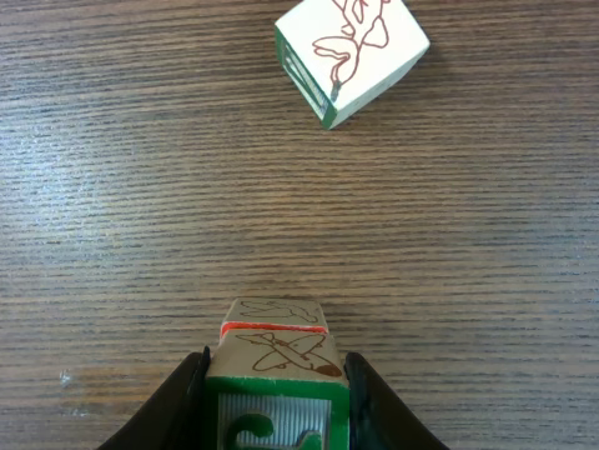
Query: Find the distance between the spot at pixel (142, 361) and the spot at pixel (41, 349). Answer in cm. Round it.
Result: around 4 centimetres
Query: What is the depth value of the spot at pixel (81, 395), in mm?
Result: around 143 millimetres
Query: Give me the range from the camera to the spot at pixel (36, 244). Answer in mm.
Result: around 140 millimetres
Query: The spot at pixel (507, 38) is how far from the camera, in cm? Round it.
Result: around 14 centimetres
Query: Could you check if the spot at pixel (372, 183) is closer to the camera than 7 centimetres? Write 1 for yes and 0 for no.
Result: 0
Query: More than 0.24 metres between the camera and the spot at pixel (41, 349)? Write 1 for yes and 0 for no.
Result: 0
